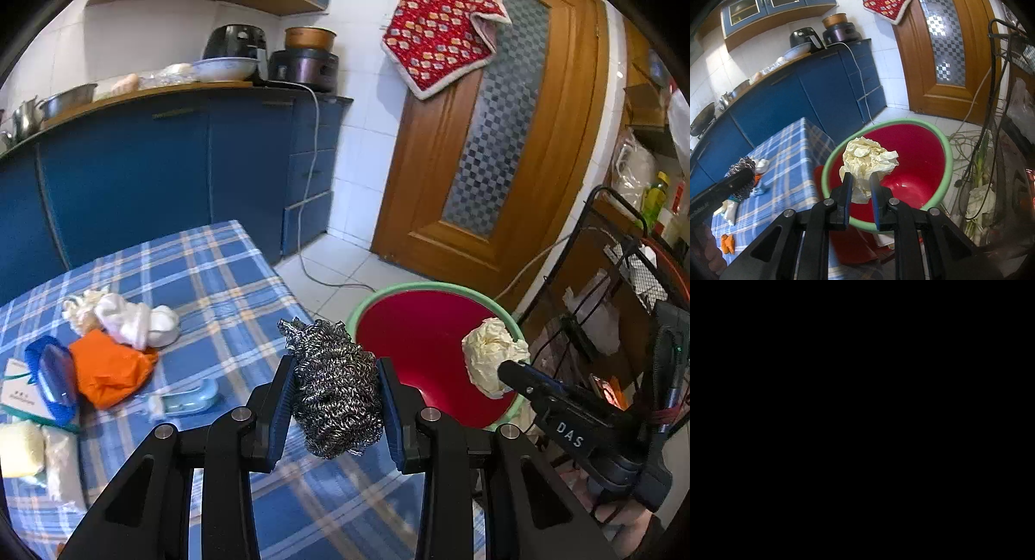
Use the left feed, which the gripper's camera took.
Please work out how wide the steel wool scourer at (336, 383) is. Measure in metres. A rough figure will do.
0.03 m
Depth to the blue checked tablecloth at (207, 275), please. Measure in metres. A rough figure will do.
0.30 m
I'm trying to tell which is farther from the camera, the steel wool scourer at (336, 383) or the paper ball at (491, 348).
the paper ball
